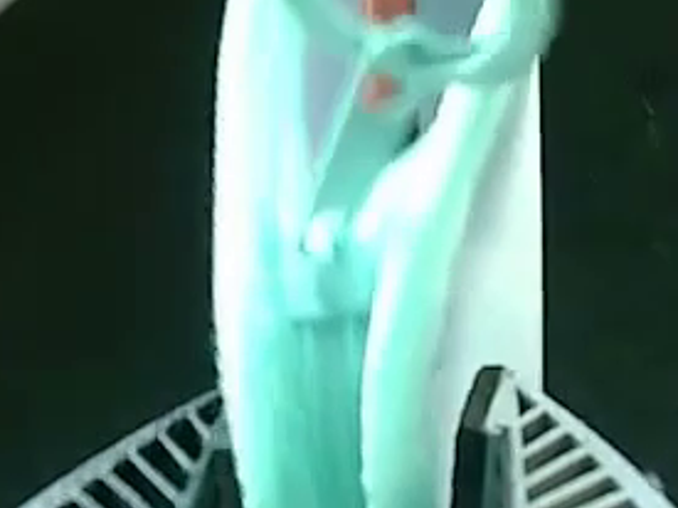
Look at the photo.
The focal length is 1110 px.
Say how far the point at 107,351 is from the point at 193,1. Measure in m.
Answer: 0.166
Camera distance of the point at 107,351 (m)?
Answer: 0.439
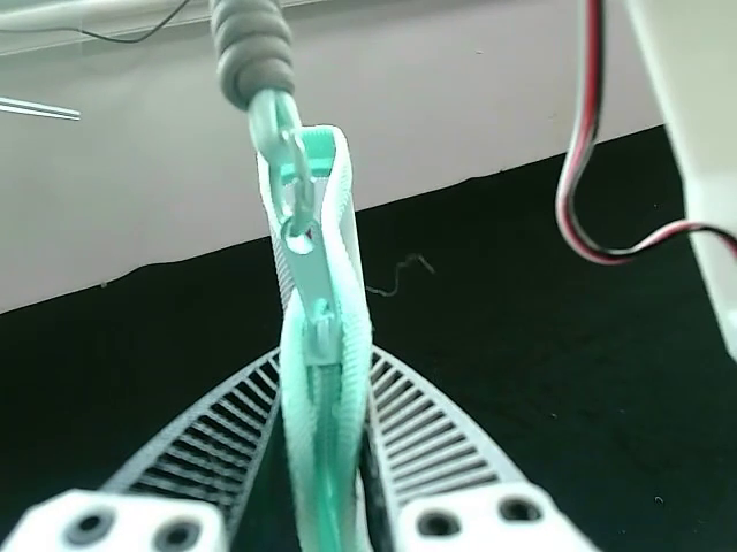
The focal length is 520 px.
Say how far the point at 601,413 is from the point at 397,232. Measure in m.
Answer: 0.319
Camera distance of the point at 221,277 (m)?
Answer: 0.603
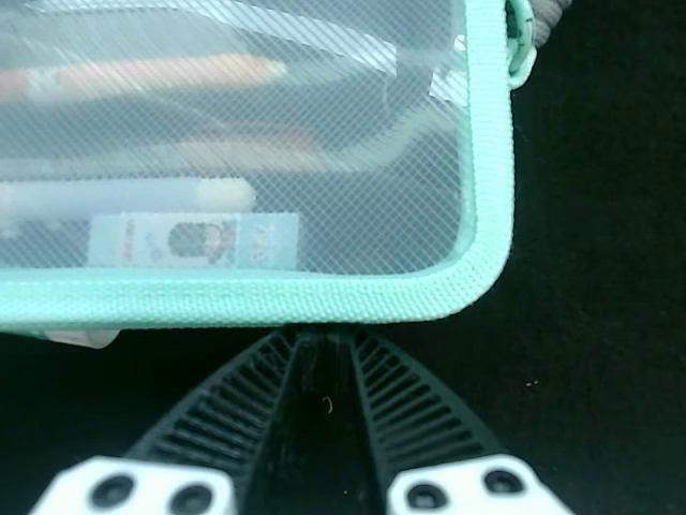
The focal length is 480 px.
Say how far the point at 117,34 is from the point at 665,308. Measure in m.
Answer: 0.193
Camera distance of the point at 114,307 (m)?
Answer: 0.110
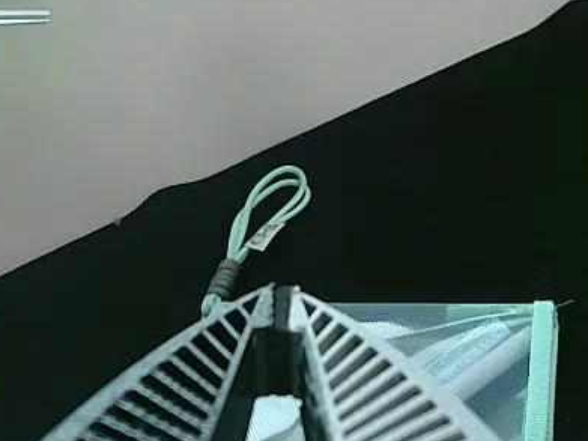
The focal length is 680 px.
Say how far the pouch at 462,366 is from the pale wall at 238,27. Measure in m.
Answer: 0.375
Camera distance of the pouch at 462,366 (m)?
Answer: 0.378
